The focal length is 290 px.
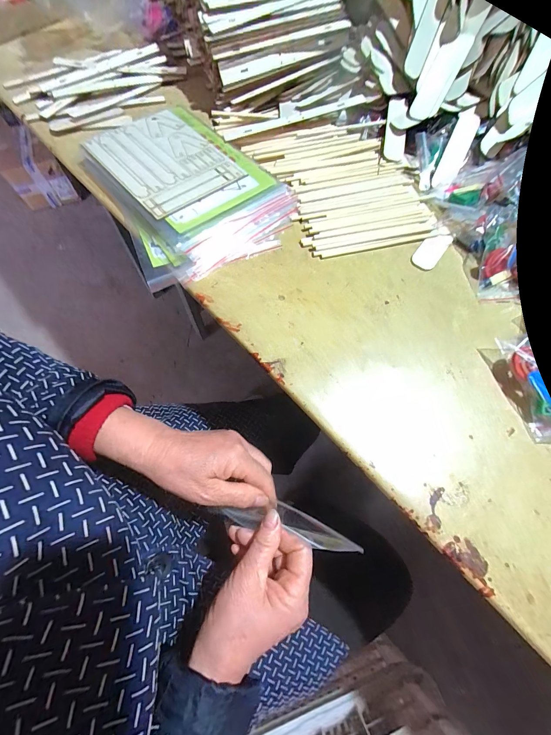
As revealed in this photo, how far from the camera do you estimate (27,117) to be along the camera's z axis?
0.43 meters

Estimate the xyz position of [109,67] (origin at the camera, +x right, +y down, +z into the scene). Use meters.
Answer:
(-0.269, -0.484, 0.475)

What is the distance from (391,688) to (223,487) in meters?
0.55

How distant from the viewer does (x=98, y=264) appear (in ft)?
3.85

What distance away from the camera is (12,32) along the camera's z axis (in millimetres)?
572

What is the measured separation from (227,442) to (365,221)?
0.31 meters

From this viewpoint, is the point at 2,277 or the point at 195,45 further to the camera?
the point at 2,277

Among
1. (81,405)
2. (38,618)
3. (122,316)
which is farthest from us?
(122,316)

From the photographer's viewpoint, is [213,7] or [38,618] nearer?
[38,618]

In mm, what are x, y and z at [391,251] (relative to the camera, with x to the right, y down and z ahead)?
(139, -138, 352)

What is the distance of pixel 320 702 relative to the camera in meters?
0.50

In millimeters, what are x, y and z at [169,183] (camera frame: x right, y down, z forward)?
(-125, -218, 349)

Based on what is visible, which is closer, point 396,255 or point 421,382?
point 421,382

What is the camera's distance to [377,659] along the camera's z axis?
567 mm

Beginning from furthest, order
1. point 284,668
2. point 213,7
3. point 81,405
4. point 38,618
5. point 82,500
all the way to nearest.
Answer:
point 213,7 → point 284,668 → point 81,405 → point 82,500 → point 38,618

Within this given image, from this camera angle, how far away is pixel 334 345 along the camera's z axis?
0.30m

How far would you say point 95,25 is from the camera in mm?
564

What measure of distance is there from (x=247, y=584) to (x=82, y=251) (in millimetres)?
1400

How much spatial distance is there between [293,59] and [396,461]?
1.835 feet

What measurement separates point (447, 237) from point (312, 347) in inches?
9.01

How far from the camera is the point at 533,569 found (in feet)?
0.73

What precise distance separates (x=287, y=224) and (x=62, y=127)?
1.221ft

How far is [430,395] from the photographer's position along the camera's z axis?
278mm
